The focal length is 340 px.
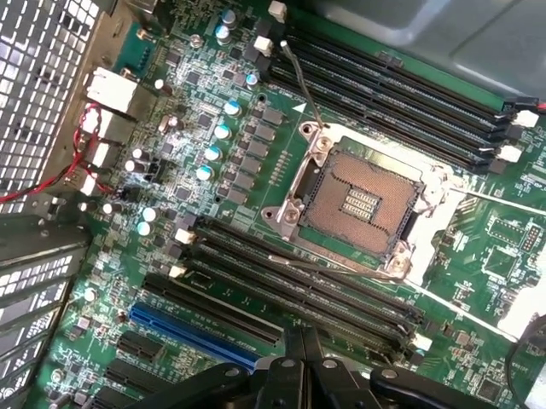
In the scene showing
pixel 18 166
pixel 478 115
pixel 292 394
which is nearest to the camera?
pixel 292 394

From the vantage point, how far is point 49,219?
184mm

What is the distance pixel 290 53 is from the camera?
0.188 metres

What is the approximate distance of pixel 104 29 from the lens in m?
0.172

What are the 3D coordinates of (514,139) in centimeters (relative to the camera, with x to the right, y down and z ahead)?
(13.4, -3.8, 18.4)

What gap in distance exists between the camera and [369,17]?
184 mm

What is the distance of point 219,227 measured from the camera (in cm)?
20.1

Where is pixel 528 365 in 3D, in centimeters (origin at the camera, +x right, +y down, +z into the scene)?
(15.7, 9.6, 20.4)

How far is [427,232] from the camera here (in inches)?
7.63

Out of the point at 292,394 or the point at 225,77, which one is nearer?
the point at 292,394

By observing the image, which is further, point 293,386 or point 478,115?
point 478,115

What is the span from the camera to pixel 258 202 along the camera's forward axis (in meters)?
0.205

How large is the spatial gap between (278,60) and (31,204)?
0.515 ft

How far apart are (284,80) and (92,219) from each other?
0.146 m

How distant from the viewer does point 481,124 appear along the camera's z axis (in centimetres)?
19.2

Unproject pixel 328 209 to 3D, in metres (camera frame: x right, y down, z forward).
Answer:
(0.033, 0.000, 0.202)

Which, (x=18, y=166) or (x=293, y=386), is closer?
(x=293, y=386)

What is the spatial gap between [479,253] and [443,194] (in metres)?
0.044

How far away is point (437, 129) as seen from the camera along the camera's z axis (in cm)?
19.4

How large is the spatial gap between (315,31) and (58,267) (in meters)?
0.201

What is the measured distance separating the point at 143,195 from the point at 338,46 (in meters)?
0.148

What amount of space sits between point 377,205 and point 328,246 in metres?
0.038

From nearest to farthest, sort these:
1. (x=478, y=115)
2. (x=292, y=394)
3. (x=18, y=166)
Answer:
(x=292, y=394) < (x=18, y=166) < (x=478, y=115)
